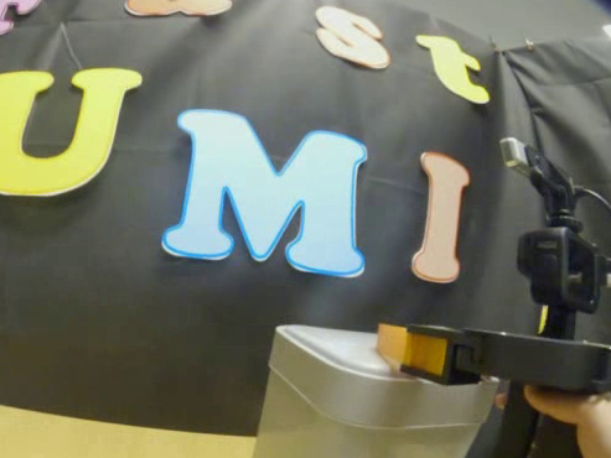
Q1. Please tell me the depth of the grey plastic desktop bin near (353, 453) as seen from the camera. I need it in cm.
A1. about 30.0 centimeters

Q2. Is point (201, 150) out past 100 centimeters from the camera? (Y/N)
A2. N

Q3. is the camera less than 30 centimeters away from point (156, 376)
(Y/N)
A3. N

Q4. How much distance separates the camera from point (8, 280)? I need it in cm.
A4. about 58.6 centimeters

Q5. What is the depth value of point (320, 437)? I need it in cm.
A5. about 31.2 centimeters

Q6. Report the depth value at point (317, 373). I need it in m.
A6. about 0.337 meters

